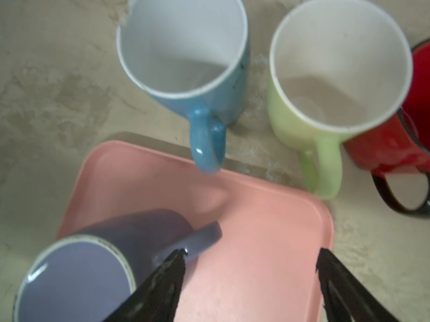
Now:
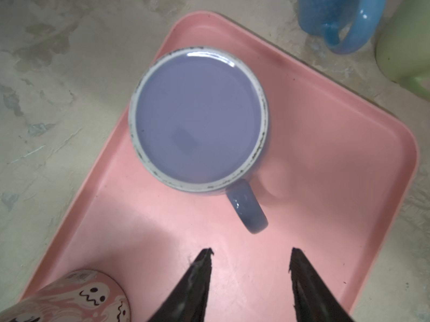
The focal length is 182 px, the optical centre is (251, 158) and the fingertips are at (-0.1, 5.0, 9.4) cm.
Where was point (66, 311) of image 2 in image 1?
out of view
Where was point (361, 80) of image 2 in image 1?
[267, 155]
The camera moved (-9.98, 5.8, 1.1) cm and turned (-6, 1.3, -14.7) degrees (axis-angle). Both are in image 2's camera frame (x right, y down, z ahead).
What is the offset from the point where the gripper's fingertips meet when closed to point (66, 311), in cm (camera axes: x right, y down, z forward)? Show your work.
In image 1: out of view, so can't triangulate
Depth by eye ≈ 13.1 cm
Right of the camera ≈ -13.4 cm
Down from the camera ≈ 10.3 cm
Offset = (right, down, depth) − fingertips = (-13.4, 10.3, 13.1) − (-0.1, 5.0, 9.4) = (-13.3, 5.3, 3.7) cm
Between the fingers? no
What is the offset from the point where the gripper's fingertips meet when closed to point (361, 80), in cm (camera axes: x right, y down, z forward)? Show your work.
In image 1: (267, 155)
Lens distortion: small
Corrected for the turn = (267, 155) rotated by (6, -1.3, 14.7) degrees = (266, 140)
Parallax in x = 266 − 361 = -95 px
Pixels from centre = 266 − 251 = 15 px
Depth = (focal length × move right − pixels from centre × move ahead) ÷ parallax = (182 × (-9.98) − 15 × 1.1) ÷ (-95) = (-1816.36 − 16.5) ÷ (-95) = -1832.86 ÷ (-95) = 19.3 cm
Right of the camera ≈ 11.7 cm
Down from the camera ≈ -7.8 cm
Offset = (right, down, depth) − fingertips = (11.7, -7.8, 19.3) − (-0.1, 5.0, 9.4) = (11.8, -12.8, 9.9) cm
Between the fingers? no
